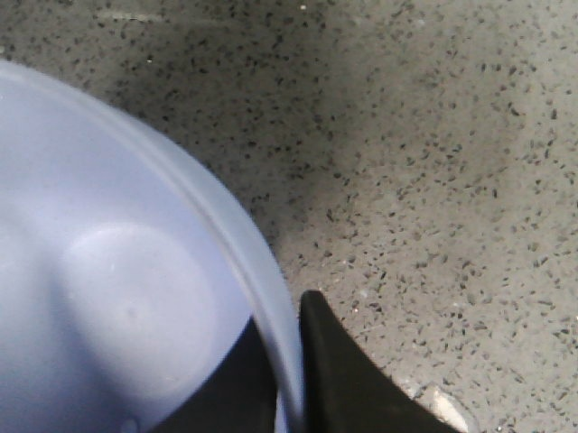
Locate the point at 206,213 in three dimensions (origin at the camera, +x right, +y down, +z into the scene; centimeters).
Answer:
(-1.6, 0.1, 8.0)

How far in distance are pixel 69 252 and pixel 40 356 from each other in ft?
0.122

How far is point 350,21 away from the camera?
160 mm

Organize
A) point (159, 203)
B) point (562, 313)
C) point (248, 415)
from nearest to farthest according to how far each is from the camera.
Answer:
point (248, 415) < point (159, 203) < point (562, 313)

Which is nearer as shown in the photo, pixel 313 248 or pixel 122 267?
pixel 122 267

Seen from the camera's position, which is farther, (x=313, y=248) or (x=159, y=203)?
(x=313, y=248)

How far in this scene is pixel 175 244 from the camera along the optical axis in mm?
136

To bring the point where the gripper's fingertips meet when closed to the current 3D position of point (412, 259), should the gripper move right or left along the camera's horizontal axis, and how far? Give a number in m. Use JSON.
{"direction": "right", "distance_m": 0.043}

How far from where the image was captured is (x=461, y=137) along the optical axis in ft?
0.517

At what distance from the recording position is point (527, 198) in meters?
0.156

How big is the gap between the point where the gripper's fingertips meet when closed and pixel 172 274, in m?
0.045

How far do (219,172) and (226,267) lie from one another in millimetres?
45

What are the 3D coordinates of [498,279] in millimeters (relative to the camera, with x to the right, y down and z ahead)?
(73, 26, 158)

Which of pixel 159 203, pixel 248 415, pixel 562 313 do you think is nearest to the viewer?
pixel 248 415

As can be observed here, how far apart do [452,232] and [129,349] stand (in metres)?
0.117

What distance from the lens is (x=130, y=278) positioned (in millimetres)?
141

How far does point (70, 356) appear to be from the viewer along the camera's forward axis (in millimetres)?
147

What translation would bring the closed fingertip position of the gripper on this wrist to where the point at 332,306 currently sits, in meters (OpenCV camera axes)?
(0.014, 0.005, 0.047)

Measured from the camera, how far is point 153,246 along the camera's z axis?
0.453 ft

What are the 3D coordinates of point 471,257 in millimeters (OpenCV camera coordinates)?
(64, 18, 159)

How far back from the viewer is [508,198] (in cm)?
15.7

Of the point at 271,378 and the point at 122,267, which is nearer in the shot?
the point at 271,378

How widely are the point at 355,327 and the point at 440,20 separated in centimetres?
11.4

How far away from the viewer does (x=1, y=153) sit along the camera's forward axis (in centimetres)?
11.8

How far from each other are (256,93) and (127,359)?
0.334 ft

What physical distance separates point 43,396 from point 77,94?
111 millimetres

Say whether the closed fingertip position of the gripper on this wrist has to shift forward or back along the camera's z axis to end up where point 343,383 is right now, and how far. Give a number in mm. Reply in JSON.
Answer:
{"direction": "back", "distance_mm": 44}
